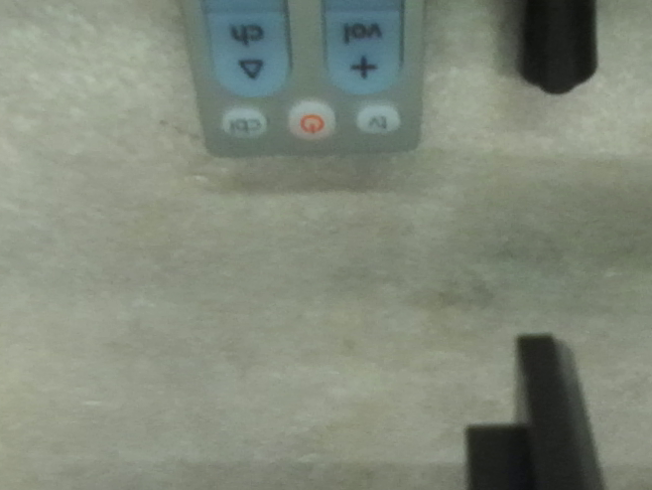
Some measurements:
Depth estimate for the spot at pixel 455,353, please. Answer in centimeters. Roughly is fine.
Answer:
It's about 32 centimeters away.
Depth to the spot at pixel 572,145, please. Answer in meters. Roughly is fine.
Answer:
Around 0.27 meters.
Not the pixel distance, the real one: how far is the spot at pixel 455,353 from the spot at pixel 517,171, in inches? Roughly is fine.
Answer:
approx 3 inches
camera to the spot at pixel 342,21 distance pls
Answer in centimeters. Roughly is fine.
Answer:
The spot at pixel 342,21 sits about 22 centimeters away.
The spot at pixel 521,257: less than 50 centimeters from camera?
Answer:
Yes.
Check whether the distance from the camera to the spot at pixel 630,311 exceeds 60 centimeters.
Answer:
No.
